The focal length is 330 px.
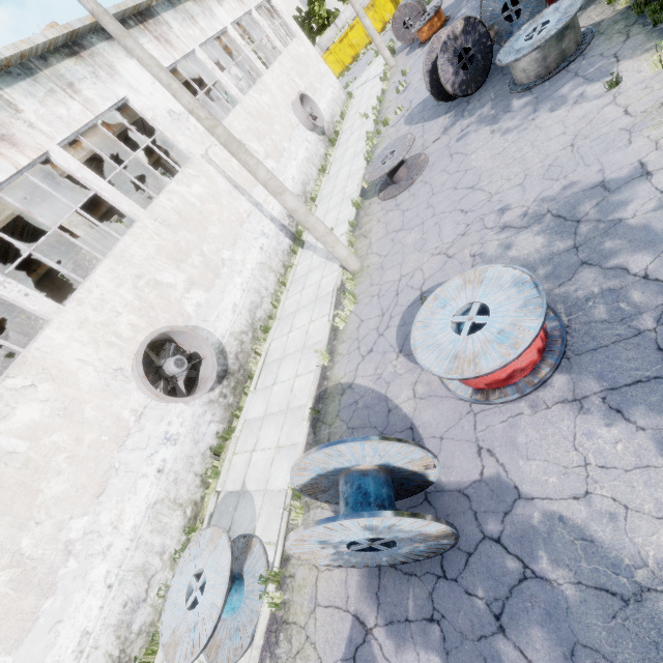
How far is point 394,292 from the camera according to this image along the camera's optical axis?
835cm

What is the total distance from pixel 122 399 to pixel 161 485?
242 cm

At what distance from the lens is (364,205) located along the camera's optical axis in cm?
1270

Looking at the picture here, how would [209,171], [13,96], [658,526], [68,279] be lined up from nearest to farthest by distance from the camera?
[658,526] → [13,96] → [209,171] → [68,279]

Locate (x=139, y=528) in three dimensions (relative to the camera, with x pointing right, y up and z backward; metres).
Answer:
(-4.59, -4.71, -7.92)

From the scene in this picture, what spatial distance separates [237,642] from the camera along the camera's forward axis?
19.2ft

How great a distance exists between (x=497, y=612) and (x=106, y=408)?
8.76 m

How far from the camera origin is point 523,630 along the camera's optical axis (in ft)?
11.5

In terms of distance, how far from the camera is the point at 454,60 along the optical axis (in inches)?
419

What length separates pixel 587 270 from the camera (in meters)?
5.17

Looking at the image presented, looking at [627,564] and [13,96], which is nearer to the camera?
[627,564]

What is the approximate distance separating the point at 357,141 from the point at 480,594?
19.6 meters

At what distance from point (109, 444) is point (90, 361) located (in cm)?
212

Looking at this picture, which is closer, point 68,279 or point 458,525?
point 458,525

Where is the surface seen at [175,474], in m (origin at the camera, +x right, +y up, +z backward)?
(-4.16, -3.83, -8.85)

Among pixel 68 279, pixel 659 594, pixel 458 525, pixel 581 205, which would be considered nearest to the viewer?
pixel 659 594

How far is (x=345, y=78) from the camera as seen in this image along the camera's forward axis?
34.3m

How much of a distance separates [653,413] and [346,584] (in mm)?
4718

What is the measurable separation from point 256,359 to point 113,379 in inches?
175

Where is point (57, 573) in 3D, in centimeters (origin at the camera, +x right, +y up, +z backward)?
(-555, -490, -671)

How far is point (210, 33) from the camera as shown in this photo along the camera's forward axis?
16047mm

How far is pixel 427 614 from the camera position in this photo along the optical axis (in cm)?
418

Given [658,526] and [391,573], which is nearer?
[658,526]
